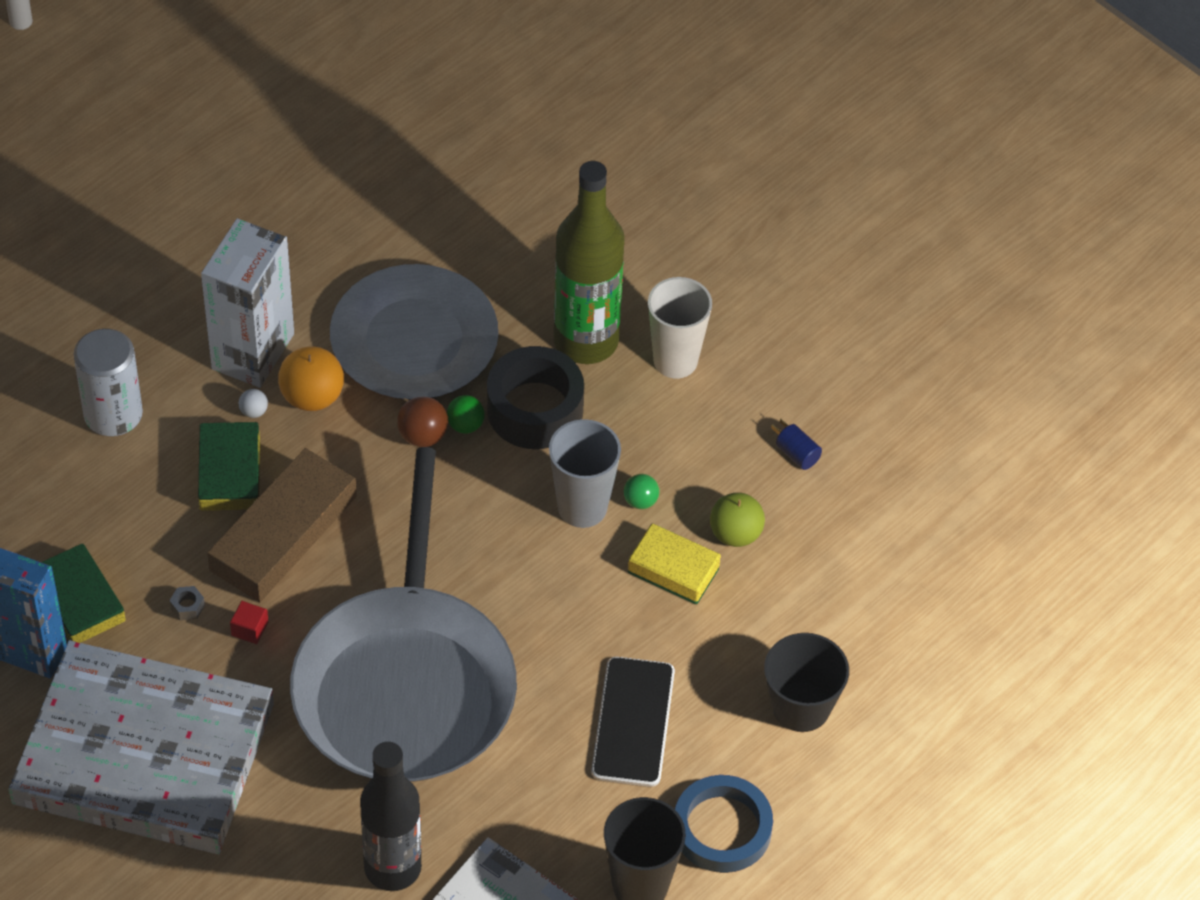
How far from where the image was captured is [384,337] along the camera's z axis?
12.812 ft

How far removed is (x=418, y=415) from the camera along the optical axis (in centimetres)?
378.2

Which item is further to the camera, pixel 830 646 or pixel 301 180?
pixel 301 180

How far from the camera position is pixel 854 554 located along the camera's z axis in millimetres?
3758

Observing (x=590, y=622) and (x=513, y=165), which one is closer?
(x=590, y=622)

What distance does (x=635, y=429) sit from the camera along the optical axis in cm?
384.6

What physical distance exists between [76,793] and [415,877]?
1.190 feet

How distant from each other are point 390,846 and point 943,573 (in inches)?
28.43

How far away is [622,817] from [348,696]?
35.7cm

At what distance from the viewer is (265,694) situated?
11.793ft

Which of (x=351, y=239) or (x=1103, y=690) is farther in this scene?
(x=351, y=239)

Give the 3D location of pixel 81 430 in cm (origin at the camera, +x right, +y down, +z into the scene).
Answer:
(-58.4, -2.2, 382.4)

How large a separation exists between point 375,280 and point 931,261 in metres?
0.65

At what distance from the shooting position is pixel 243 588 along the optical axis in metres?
3.70

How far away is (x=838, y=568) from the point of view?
12.291 ft

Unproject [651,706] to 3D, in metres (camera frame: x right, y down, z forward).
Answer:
(0.055, 0.274, 3.630)

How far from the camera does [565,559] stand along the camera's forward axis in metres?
3.74
